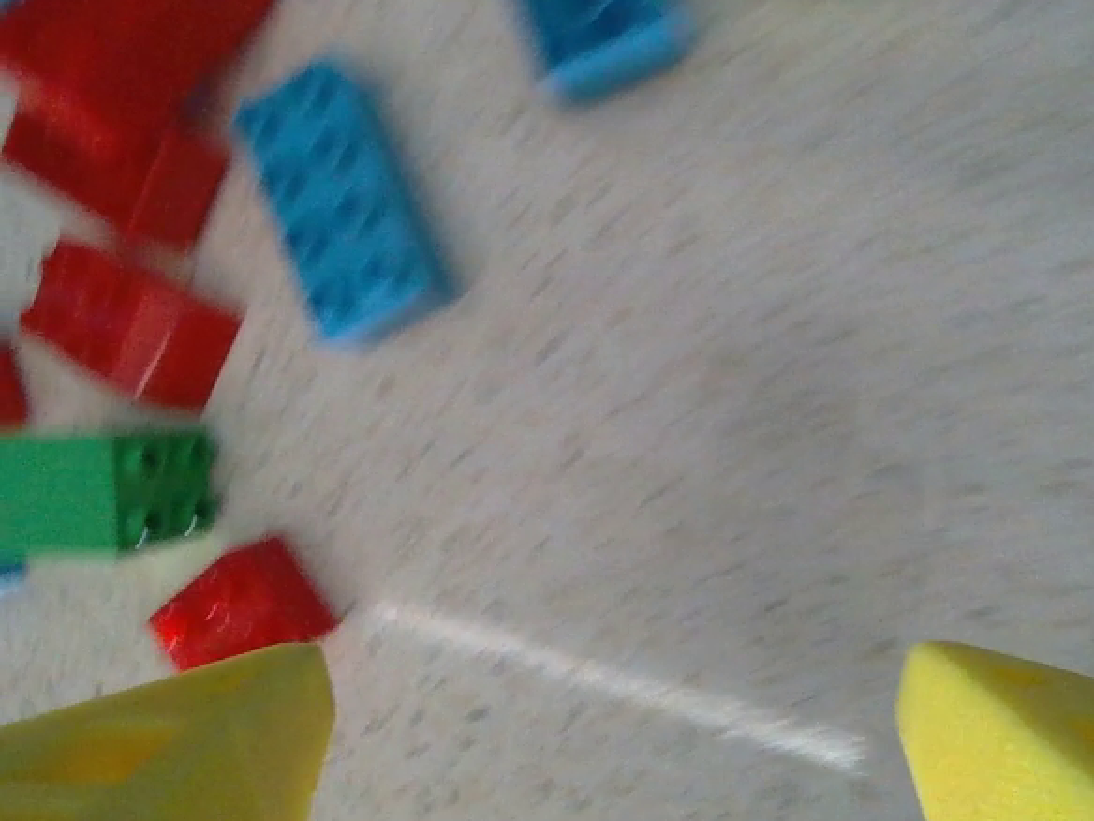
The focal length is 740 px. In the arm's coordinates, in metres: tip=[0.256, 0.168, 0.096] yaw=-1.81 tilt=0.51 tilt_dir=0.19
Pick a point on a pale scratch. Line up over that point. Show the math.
Pale scratch: pixel (619, 685)
Going straight down, the gripper lands at: (693, 550)
Offset right in the image ≈ -0.018 m
Offset up in the image ≈ -0.035 m
Image right, in the arm's axes = (cos(yaw), sin(yaw)) = (cos(-1.81), sin(-1.81)) = (-0.237, -0.972)
Image up, in the arm's axes = (-sin(yaw), cos(yaw)) = (0.972, -0.237)
Move = offset right × image right + offset up × image up = -0.018 × (-0.237, -0.972) + (-0.035) × (0.972, -0.237) = (-0.030, 0.026) m
Target = tip + move = (0.256, 0.168) + (-0.030, 0.026) = (0.226, 0.194) m
Length of the move = √((-0.030)² + 0.026²) = 0.040 m
Already lined up (within 0.02 m)? 0.040 ≥ 0.02, so no
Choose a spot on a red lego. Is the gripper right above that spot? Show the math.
Red lego: pixel (246, 598)
Going straight down, the gripper lands at: (693, 550)
Offset right in the image ≈ -0.112 m
Offset up in the image ≈ -0.013 m
Image right, in the arm's axes = (cos(yaw), sin(yaw)) = (cos(-1.81), sin(-1.81)) = (-0.237, -0.972)
Image up, in the arm's axes = (-sin(yaw), cos(yaw)) = (0.972, -0.237)
Move = offset right × image right + offset up × image up = -0.112 × (-0.237, -0.972) + (-0.013) × (0.972, -0.237) = (0.014, 0.112) m
Target = tip + move = (0.256, 0.168) + (0.014, 0.112) = (0.270, 0.280) m
Length of the move = √(0.014² + 0.112²) = 0.113 m
Lined up (within 0.02 m)? 0.113 ≥ 0.02, so no
